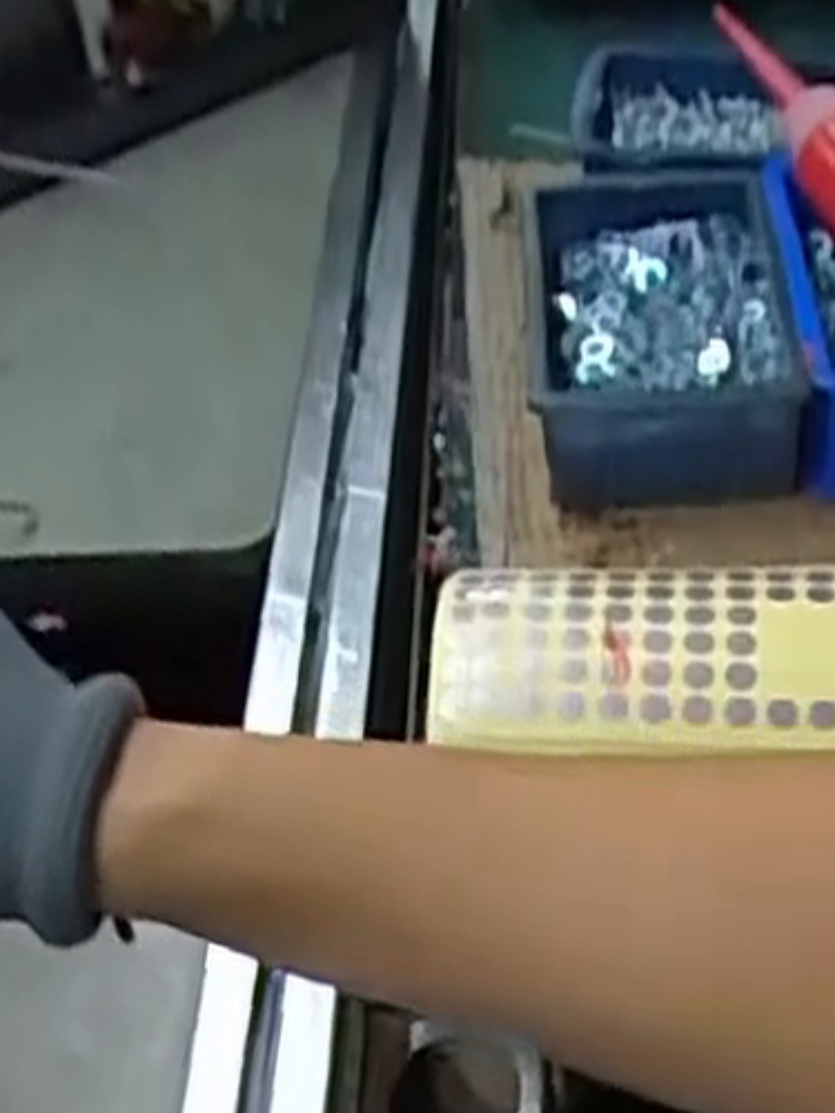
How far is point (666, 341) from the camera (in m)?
0.611
